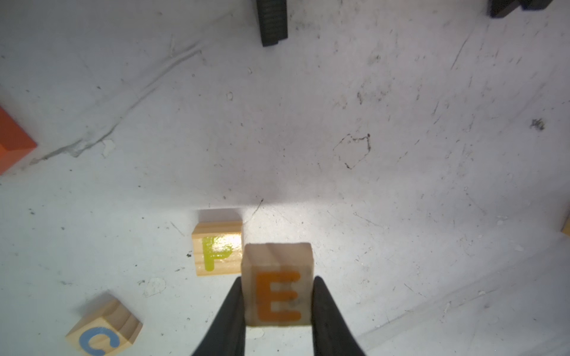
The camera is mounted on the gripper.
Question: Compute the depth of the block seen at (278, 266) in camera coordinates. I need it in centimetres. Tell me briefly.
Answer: It's about 8.2 cm away.

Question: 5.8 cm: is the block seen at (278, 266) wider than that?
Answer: No

